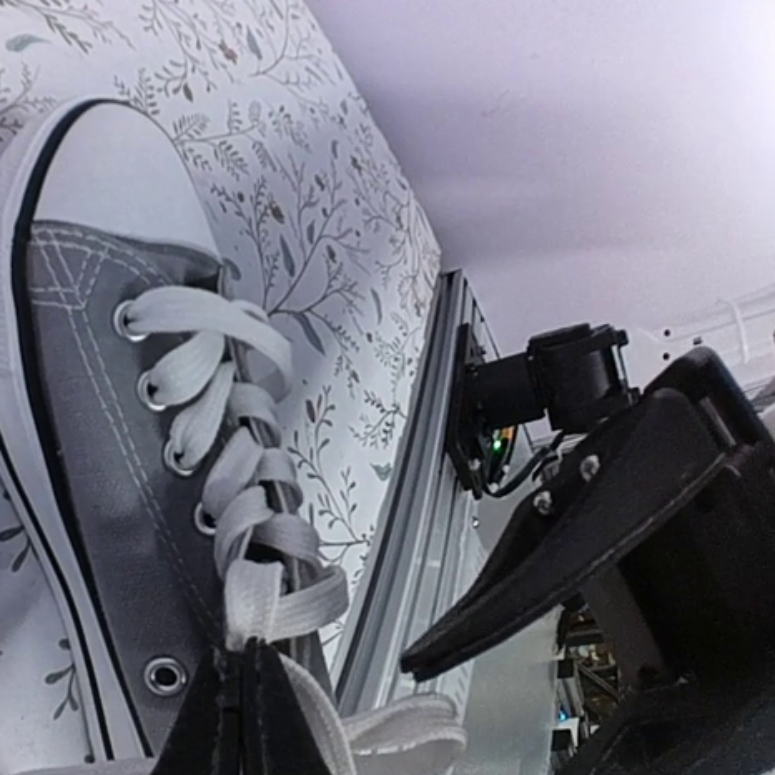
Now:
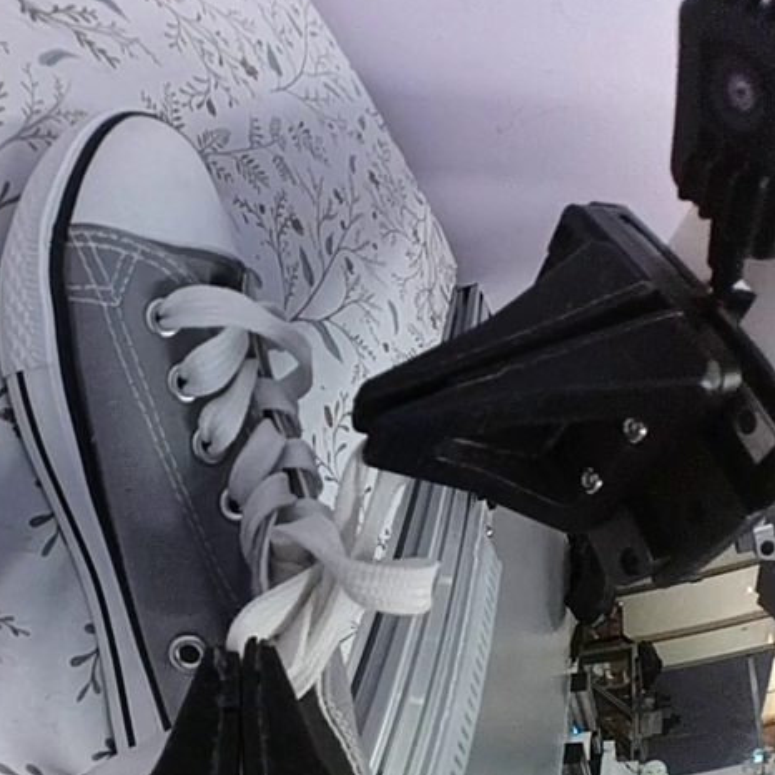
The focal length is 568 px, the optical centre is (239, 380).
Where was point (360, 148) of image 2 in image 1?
[342, 133]
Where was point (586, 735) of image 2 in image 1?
[573, 721]
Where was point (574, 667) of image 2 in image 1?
[561, 654]
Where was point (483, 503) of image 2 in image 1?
[468, 493]
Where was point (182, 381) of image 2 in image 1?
[152, 389]
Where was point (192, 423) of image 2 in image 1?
[163, 433]
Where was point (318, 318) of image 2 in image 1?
[299, 309]
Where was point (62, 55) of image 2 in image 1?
[30, 40]
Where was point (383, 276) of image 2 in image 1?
[366, 264]
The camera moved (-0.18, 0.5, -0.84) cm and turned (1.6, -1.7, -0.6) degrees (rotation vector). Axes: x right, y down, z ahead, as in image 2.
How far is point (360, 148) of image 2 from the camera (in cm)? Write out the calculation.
Same point in image 1: (342, 133)
Lens distortion: too large to triangulate
Depth by eye ~ 44.2 cm
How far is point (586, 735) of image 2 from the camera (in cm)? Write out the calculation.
Same point in image 1: (573, 721)
Lens distortion: too large to triangulate
Depth by eye ~ 60.2 cm
